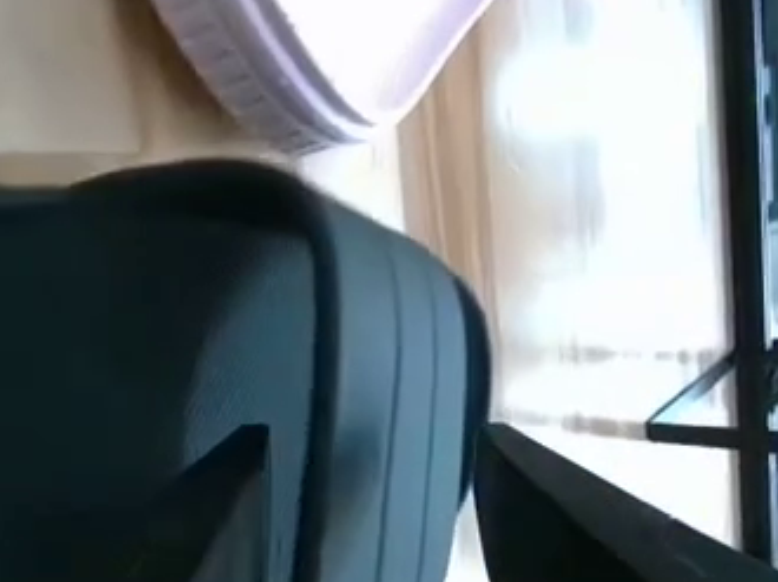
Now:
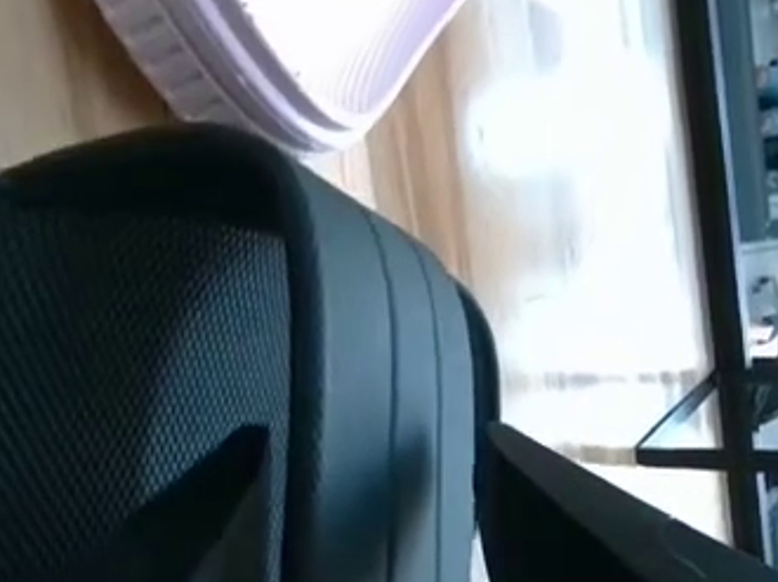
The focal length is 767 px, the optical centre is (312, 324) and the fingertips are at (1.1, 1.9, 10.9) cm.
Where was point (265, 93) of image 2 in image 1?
[304, 93]
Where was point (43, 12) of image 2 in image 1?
[108, 15]
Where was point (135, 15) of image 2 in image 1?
[192, 22]
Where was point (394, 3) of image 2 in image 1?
out of view
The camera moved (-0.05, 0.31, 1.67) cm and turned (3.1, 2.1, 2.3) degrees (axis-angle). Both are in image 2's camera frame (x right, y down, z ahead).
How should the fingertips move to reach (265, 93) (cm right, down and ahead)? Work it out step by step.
Match in image 1: (304, 93)
Lens distortion: small
Without the rotation = (304, 93) rotated by (-3.1, -2.1, -2.3) degrees = (268, 138)
Disparity in y = 138 - 93 = 45 px
Pixels from centre = 138 - 324 = -186 px
Depth = (focal length * move down - pixels from centre * move ahead) / disparity = (767 * 0.31 - (-186) * 1.67) / 45 = (237.77 - (-310.62)) / 45 = 548.39 / 45 = 12.2 cm
Right of the camera = (x - centre x) * depth / focal length = (265 - 312) * 12.2 / 767 = -0.7 cm
Down from the camera = (y - centre y) * depth / focal length = (93 - 324) * 12.2 / 767 = -3.7 cm
Offset = (right, down, depth) - fingertips = (-0.7, -3.7, 12.2) - (1.1, 1.9, 10.9) = (-1.8, -5.6, 1.3) cm
Between the fingers? no
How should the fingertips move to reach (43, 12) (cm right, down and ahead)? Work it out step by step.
Match in image 1: (108, 15)
Lens distortion: small
Without the rotation = (108, 15) rotated by (-3.1, -2.1, -2.3) degrees = (71, 68)
Disparity in y = 68 - 12 = 56 px
Pixels from centre = 68 - 324 = -256 px
Depth = (focal length * move down - pixels from centre * move ahead) / disparity = (767 * 0.31 - (-256) * 1.67) / 56 = (237.77 - (-427.52)) / 56 = 665.29 / 56 = 11.9 cm
Right of the camera = (x - centre x) * depth / focal length = (43 - 312) * 11.9 / 767 = -4.2 cm
Down from the camera = (y - centre y) * depth / focal length = (12 - 324) * 11.9 / 767 = -4.8 cm
Offset = (right, down, depth) - fingertips = (-4.2, -4.8, 11.9) - (1.1, 1.9, 10.9) = (-5.3, -6.7, 1.0) cm
Between the fingers? no
